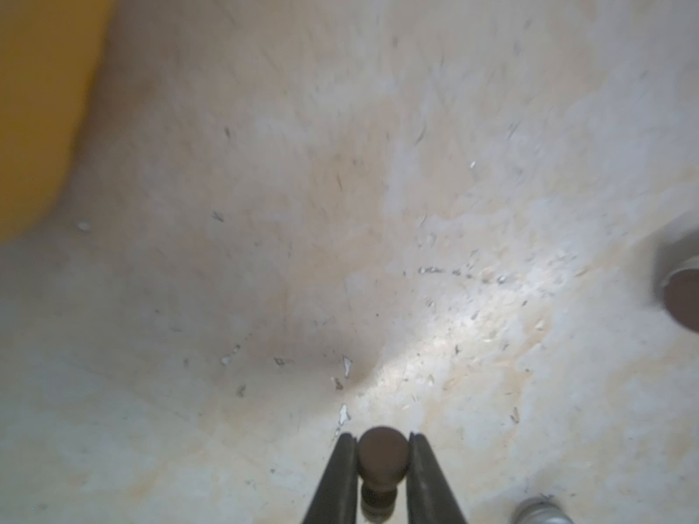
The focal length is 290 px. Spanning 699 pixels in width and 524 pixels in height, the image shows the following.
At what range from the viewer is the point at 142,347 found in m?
0.113

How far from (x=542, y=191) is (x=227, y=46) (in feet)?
0.364

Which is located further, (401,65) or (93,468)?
(93,468)

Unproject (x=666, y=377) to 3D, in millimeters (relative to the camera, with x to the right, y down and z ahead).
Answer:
(138, 47, 116)

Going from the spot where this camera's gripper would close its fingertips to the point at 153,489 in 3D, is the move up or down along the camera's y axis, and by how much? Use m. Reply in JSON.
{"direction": "down", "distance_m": 0.037}

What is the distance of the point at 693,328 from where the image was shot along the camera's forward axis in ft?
0.325

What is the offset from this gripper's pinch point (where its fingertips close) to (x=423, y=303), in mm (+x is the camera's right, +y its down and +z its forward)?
(21, -39, 16)

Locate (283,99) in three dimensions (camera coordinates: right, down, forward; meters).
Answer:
(-0.020, -0.047, 0.095)

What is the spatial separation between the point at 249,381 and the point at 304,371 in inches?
0.85

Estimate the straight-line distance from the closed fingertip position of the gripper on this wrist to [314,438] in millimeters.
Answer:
39

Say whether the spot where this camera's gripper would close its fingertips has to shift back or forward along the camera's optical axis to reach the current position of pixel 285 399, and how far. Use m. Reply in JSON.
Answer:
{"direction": "forward", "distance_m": 0.025}

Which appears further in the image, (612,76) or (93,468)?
(93,468)

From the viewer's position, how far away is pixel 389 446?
8.7 centimetres

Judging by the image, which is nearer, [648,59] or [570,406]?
[648,59]

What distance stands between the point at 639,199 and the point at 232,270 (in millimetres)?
149

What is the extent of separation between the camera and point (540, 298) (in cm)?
10.9

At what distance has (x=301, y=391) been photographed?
117 millimetres

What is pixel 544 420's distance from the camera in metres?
0.121

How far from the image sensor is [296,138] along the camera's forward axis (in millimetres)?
97

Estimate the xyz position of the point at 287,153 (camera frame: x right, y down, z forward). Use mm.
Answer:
(-20, -33, 98)

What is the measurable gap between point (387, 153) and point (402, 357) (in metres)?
0.072

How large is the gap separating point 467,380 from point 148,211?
13.1cm

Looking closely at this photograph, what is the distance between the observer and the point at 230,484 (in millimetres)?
127

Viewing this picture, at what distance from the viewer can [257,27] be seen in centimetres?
9.1

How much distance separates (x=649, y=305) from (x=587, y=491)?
90 millimetres
